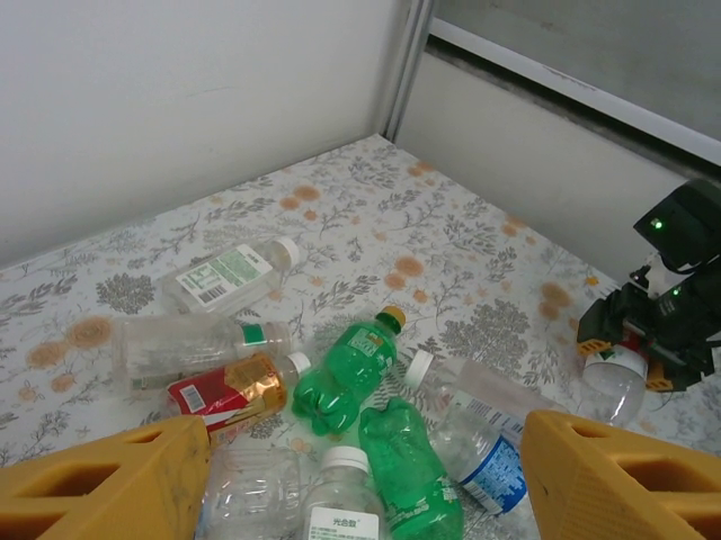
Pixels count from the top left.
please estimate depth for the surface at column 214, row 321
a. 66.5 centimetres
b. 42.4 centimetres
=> b
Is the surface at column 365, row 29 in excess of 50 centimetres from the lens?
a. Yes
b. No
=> a
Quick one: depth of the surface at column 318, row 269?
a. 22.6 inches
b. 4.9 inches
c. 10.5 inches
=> a
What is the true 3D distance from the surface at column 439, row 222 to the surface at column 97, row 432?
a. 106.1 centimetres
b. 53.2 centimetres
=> b
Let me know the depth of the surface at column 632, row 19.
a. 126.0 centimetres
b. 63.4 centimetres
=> b
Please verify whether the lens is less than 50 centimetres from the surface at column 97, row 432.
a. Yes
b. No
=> a
